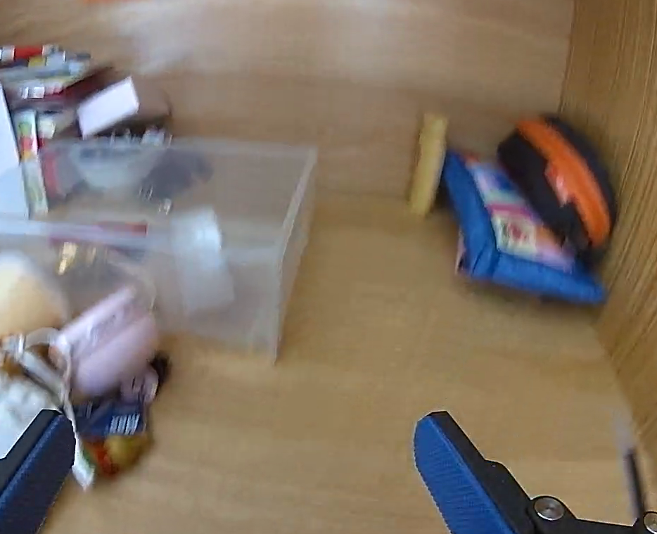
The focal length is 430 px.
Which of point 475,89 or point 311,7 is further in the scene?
point 475,89

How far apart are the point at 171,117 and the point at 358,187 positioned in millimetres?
222

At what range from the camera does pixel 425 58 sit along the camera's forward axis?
40.2 cm

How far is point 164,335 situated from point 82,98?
28.6cm

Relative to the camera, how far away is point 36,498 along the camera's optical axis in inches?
2.61

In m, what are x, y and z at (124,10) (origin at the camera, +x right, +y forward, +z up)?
(-0.203, 0.373, 0.285)

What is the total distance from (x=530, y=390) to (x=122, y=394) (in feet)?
0.832

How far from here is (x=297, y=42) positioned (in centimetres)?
40.0

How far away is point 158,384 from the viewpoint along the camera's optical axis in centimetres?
22.6

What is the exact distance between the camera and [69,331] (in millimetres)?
180

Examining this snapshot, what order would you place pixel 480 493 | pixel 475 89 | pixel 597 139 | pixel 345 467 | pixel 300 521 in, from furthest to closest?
pixel 475 89 > pixel 597 139 > pixel 345 467 > pixel 300 521 > pixel 480 493

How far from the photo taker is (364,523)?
0.583 ft

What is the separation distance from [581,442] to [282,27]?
434 mm

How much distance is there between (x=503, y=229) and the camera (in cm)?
31.3

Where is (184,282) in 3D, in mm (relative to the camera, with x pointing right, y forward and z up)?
(-79, 232, -8)

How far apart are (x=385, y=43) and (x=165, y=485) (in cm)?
42.0

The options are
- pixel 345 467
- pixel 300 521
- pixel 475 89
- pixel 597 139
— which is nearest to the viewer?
pixel 300 521

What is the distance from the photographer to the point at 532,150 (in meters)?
0.340

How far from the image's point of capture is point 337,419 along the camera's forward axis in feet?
0.746

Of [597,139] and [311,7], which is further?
[311,7]

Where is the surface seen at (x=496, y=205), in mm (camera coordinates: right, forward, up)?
(139, 334, 51)

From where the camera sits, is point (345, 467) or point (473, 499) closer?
point (473, 499)

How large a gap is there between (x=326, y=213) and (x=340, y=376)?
21.0 cm
